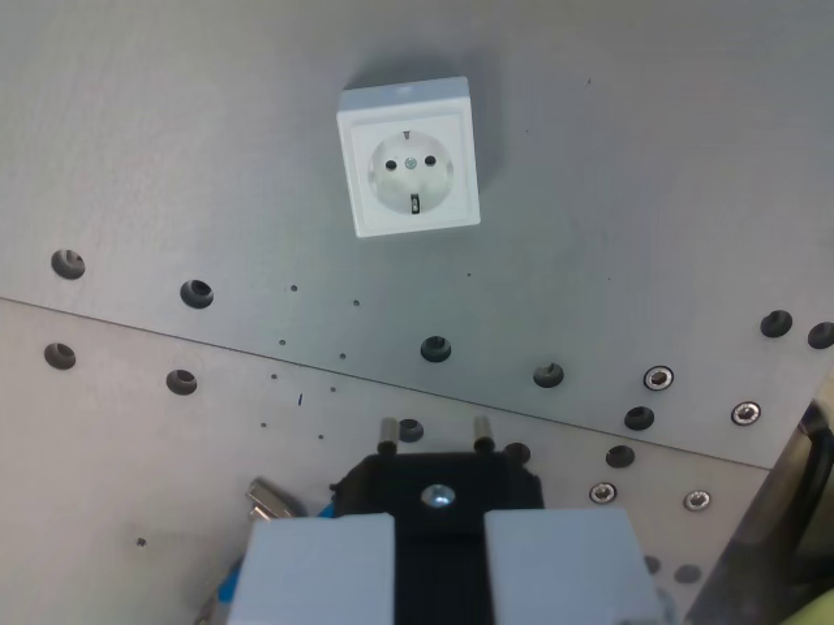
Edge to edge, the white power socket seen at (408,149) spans 5.9 cm.
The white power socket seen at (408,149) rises 5.1 cm from the table.
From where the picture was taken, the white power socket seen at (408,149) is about 37.2 cm away.
